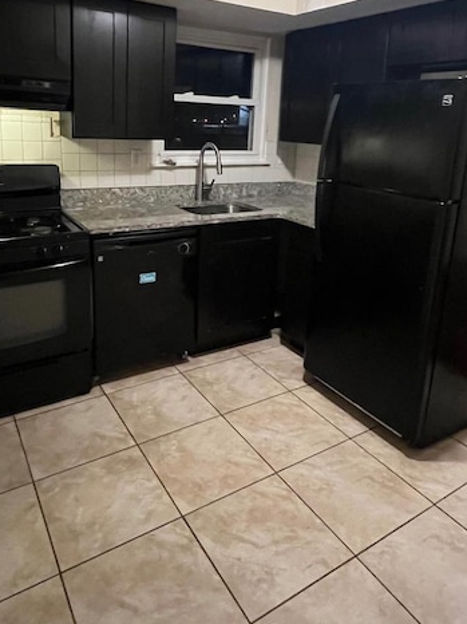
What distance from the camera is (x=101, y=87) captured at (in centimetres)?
237

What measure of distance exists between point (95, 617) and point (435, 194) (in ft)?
6.42

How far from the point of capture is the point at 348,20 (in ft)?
8.73

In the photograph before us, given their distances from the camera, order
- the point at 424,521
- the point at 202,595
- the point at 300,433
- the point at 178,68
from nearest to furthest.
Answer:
1. the point at 202,595
2. the point at 424,521
3. the point at 300,433
4. the point at 178,68

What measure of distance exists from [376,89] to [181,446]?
6.36ft

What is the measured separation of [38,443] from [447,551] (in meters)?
1.77

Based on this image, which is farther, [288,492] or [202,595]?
[288,492]

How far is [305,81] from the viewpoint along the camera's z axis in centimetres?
306

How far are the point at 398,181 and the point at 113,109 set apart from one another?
5.25 feet

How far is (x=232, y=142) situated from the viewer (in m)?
3.40

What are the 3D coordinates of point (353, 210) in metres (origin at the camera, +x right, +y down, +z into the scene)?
(0.61, -0.53, 2.30)

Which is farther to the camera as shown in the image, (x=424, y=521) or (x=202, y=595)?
(x=424, y=521)

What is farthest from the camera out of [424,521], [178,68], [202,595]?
[178,68]

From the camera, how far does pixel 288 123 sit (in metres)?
3.29

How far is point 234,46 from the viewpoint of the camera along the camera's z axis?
3.14 meters

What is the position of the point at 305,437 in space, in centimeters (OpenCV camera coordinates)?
(35, 58, 248)

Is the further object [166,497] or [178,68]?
[178,68]

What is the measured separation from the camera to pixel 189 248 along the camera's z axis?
2.76m

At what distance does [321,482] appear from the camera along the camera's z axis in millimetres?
2210

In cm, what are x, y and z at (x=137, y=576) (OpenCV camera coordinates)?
(-33, 86, 178)

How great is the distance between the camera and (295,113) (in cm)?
321

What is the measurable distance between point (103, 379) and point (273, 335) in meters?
1.27

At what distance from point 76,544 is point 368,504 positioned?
116 cm
